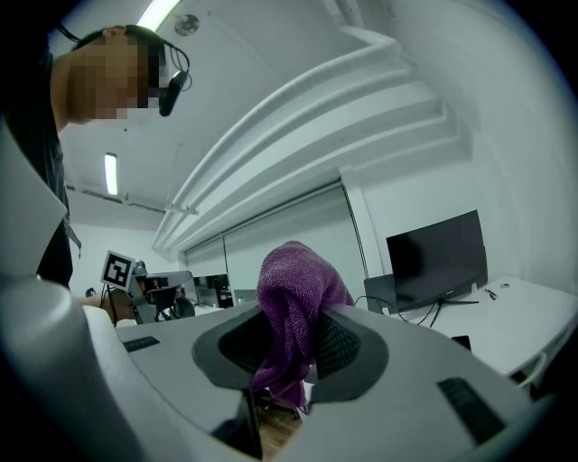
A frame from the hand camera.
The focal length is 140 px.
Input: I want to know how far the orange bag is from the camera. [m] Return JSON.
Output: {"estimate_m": null}
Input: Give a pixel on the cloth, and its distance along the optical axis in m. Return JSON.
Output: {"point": [293, 307], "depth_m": 0.08}
